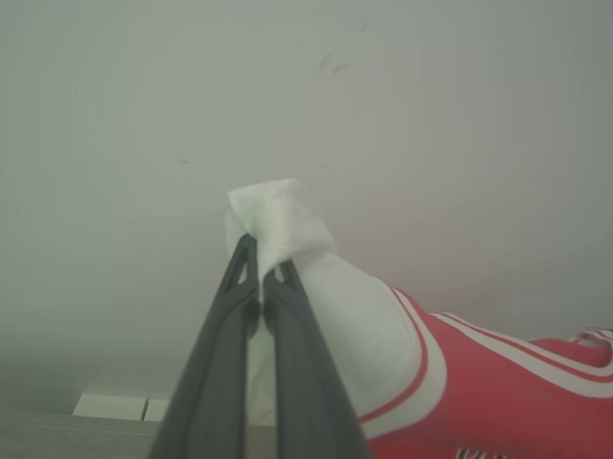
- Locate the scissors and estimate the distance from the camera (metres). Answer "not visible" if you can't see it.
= not visible
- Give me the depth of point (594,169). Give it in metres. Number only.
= 0.301
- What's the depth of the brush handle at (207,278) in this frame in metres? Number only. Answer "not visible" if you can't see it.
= not visible
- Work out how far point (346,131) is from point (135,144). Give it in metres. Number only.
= 0.177
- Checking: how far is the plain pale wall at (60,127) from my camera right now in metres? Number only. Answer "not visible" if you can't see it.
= 0.234
